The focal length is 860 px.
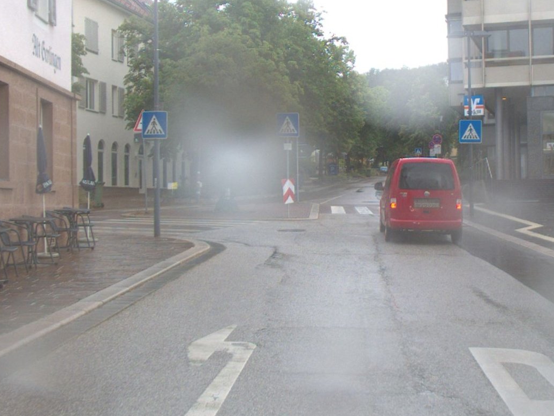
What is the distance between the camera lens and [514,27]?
46.2 metres

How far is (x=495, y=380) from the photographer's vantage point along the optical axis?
6.53 metres

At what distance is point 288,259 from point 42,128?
4.73 metres

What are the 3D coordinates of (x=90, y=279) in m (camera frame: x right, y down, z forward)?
(-2.60, 0.94, 12.37)

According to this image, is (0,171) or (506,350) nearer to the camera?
(506,350)

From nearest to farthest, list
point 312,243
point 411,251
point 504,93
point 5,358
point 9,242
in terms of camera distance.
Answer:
point 5,358, point 9,242, point 411,251, point 312,243, point 504,93

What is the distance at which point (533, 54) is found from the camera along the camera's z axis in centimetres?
4535

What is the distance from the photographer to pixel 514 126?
55.3 meters

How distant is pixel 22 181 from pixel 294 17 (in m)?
41.5

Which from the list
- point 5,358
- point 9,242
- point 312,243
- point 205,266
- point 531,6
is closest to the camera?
point 5,358

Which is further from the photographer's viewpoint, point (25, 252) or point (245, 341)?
point (25, 252)

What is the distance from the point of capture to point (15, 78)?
47.0 feet

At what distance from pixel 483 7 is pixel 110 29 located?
68.4 feet

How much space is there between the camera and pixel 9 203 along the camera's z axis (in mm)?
13969

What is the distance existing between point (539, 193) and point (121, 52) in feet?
70.3

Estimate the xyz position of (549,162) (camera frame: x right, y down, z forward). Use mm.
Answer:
(13207, -2077, 40983)

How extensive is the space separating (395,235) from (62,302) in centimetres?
968

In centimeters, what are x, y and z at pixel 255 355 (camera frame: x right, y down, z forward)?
(-18, 117, 730)

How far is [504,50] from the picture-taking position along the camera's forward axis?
51.0m

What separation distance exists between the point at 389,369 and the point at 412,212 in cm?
1181

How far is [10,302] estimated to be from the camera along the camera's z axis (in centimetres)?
1035

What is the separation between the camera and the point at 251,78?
1173 inches

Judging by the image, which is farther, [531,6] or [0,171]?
[531,6]
